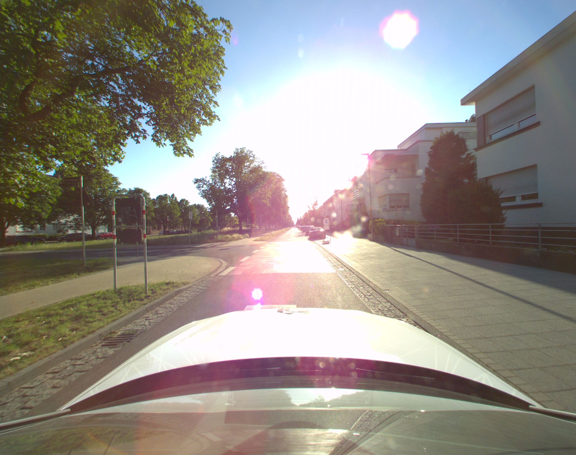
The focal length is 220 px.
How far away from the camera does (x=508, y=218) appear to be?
376 inches

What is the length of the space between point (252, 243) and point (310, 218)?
52.7 metres

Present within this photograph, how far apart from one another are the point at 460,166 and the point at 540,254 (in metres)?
12.1

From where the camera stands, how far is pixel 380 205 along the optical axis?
23.8 metres

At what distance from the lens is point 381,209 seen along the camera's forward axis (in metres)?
24.1

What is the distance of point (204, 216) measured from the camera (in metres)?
76.5

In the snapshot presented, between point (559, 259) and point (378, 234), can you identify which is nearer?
point (559, 259)

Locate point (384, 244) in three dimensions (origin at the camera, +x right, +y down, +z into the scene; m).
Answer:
(5.98, 1.19, 13.92)

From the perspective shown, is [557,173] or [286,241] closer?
[557,173]

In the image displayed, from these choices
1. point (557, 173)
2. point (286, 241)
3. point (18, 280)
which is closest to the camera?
point (18, 280)

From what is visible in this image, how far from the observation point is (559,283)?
4425 mm

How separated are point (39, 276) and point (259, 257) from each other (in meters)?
7.42

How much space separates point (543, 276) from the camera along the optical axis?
491 centimetres

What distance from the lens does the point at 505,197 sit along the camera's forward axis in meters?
10.2

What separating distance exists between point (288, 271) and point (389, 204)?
1812cm

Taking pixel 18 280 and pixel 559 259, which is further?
pixel 18 280

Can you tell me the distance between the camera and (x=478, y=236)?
28.1 feet

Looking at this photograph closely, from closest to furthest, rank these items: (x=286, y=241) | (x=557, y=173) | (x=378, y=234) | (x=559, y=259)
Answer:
1. (x=559, y=259)
2. (x=557, y=173)
3. (x=378, y=234)
4. (x=286, y=241)

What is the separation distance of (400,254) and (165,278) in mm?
9276

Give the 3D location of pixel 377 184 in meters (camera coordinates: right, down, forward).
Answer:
(9.56, -4.61, 24.21)

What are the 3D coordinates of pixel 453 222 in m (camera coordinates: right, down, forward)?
(6.99, -0.16, 9.30)

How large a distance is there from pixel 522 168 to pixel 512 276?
6.91m

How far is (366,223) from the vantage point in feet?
75.6
